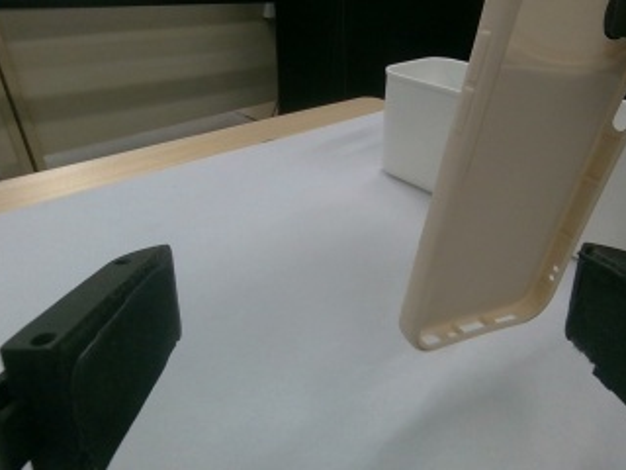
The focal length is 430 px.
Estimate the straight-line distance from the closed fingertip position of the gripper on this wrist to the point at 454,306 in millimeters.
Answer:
87

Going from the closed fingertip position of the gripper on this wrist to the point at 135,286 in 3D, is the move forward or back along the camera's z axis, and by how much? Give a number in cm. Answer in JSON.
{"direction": "back", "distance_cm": 3.6}

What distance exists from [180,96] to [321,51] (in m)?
0.556

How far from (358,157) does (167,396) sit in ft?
0.970

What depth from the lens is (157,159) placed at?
1.466ft

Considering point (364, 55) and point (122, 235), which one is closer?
point (122, 235)

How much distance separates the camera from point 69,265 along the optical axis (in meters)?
0.272

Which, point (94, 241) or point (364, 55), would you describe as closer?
point (94, 241)

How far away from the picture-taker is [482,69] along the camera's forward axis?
12.7 centimetres

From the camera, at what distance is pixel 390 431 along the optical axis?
0.626 ft

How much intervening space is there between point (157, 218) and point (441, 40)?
3.456 feet

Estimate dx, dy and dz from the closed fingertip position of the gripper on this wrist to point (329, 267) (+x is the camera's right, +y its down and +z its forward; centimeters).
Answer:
(-0.3, 1.4, 17.1)

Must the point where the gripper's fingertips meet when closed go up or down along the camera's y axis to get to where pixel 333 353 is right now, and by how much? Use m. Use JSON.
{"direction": "down", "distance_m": 0.055}

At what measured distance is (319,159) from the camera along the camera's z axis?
416 mm

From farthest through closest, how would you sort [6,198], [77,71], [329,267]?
[77,71]
[6,198]
[329,267]

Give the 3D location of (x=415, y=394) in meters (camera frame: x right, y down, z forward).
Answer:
(0.051, 0.079, 0.208)

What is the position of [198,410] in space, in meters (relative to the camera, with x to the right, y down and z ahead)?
(-0.052, 0.080, 0.195)

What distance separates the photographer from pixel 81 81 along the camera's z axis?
1312 millimetres

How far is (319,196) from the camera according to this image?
1.182 feet

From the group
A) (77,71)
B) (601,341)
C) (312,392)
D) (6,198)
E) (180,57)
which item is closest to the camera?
(601,341)

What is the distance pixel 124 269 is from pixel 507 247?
6.01 inches

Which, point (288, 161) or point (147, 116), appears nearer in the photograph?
point (288, 161)

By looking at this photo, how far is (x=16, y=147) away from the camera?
1.268 meters

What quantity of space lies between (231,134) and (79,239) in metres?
0.260

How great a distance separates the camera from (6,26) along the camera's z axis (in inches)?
44.76

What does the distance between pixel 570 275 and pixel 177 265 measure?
0.268 metres

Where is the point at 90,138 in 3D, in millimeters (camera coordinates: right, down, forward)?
(-724, -317, 1409)
